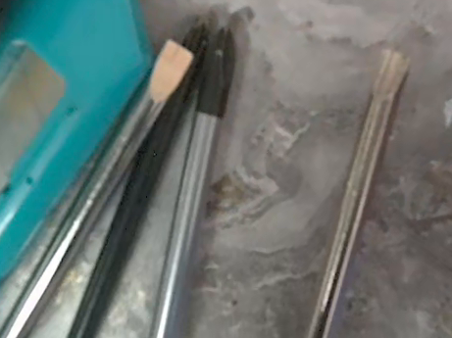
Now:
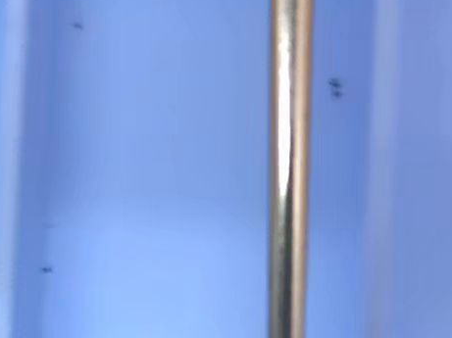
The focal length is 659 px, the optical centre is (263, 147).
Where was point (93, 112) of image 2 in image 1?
out of view
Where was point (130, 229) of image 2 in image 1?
out of view
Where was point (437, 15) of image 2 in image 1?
out of view
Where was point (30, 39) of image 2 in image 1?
out of view
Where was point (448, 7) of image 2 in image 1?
out of view
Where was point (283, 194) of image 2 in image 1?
moved
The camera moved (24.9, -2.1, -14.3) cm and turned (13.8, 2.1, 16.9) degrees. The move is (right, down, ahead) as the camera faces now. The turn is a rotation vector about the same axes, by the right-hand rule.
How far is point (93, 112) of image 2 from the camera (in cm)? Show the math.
Match in image 1: out of view, so can't triangulate
Estimated depth ≈ 18.0 cm
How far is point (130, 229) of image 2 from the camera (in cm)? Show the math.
Match in image 1: out of view, so can't triangulate
Estimated depth ≈ 18.0 cm
